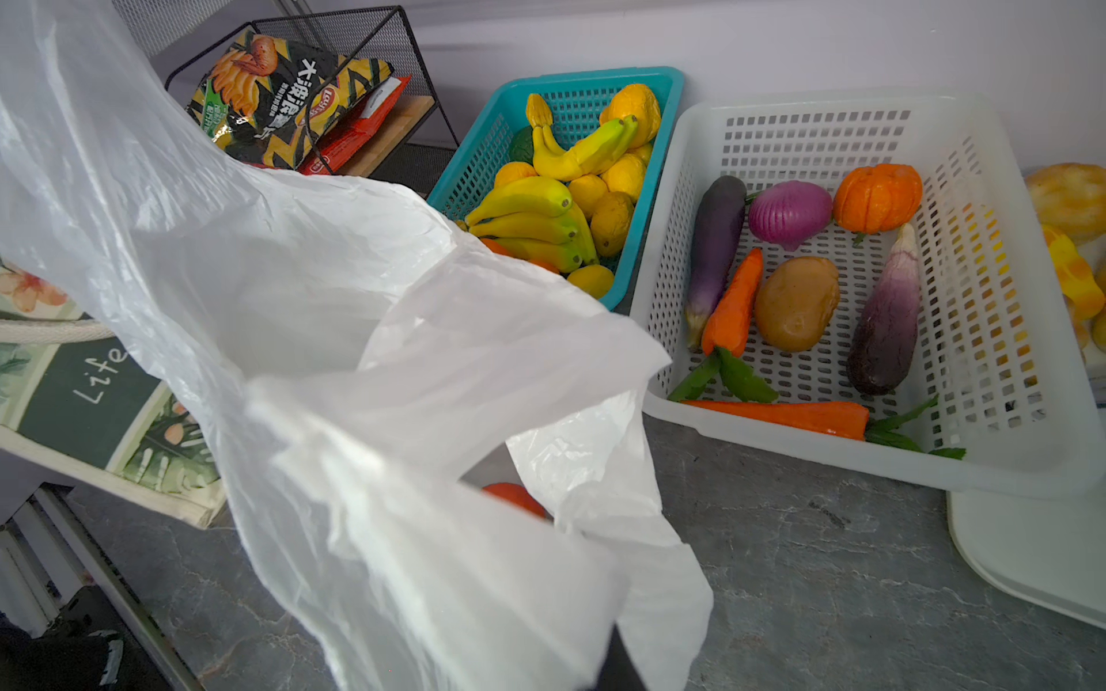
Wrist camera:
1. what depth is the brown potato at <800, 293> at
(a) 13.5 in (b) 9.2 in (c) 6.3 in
(a) 13.5 in
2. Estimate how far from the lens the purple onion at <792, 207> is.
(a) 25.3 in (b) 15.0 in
(b) 15.0 in
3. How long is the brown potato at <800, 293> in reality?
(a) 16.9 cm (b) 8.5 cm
(b) 8.5 cm
